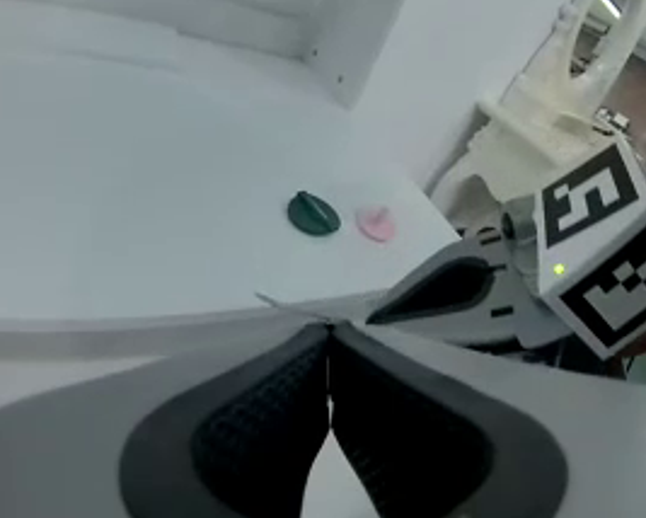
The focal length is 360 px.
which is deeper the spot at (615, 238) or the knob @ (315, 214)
the knob @ (315, 214)
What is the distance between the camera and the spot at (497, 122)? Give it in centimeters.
approx. 109.3 cm
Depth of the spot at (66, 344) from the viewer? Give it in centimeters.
approx. 31.2 cm
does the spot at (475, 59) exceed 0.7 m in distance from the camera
yes
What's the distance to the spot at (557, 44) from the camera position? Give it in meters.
approx. 0.995 m
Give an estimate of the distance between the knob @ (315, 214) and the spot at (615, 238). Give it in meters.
approx. 0.259 m
